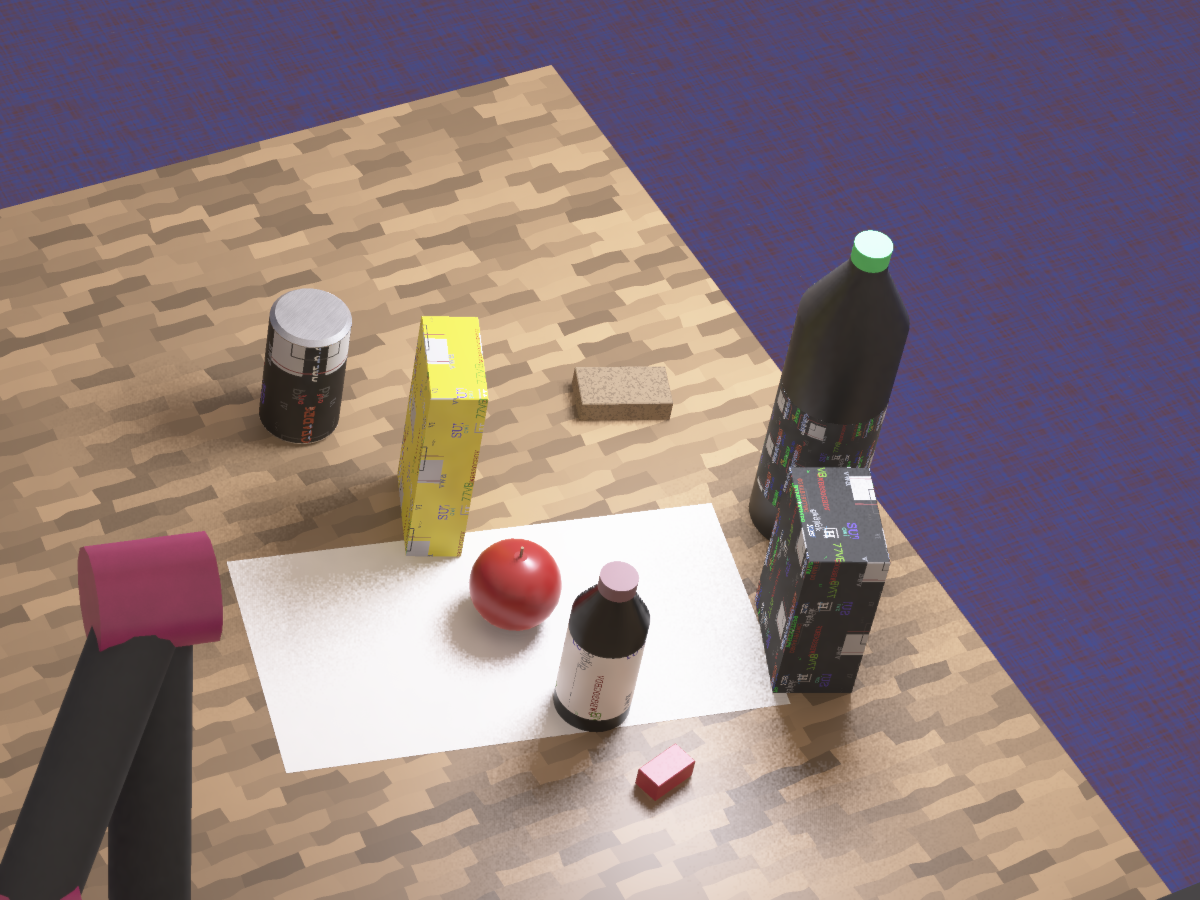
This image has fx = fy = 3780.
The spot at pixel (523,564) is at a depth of 295 cm.
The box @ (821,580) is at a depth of 289 cm.
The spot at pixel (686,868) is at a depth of 286 cm.
